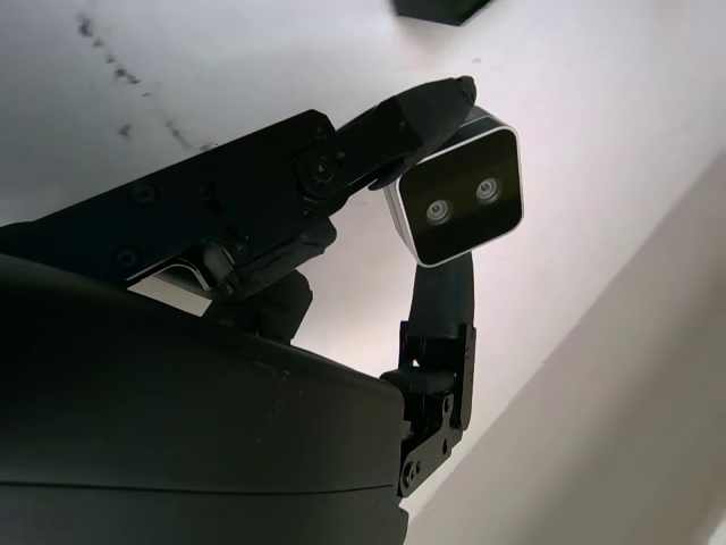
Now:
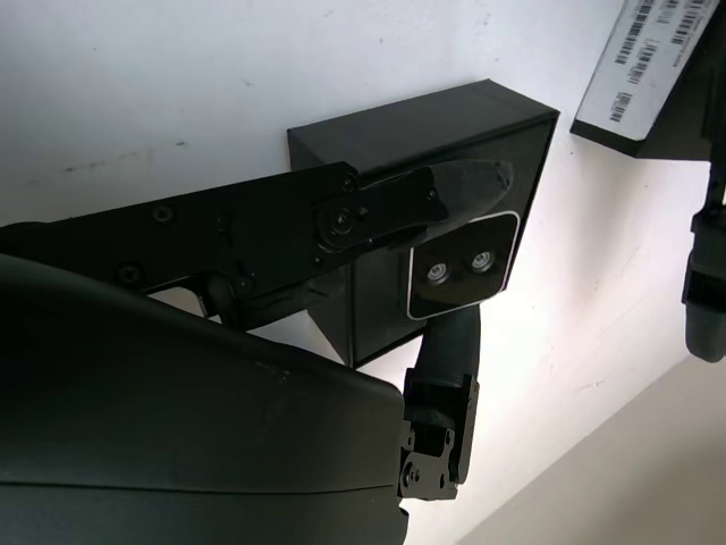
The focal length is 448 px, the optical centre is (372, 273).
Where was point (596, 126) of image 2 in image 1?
out of view
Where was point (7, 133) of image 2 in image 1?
out of view
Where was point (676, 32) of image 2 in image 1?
out of view
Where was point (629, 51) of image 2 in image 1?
out of view
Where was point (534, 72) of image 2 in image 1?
out of view
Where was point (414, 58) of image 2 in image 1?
out of view
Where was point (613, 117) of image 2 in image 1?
out of view
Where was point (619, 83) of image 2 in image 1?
out of view
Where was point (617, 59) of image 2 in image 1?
out of view
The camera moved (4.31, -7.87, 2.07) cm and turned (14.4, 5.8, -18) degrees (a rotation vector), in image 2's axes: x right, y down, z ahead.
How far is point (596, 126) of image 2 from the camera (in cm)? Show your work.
Match in image 1: out of view, so can't triangulate
Depth by eye ≈ 21.2 cm
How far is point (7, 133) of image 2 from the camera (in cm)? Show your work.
Match in image 1: out of view, so can't triangulate
Depth by eye ≈ 10.5 cm
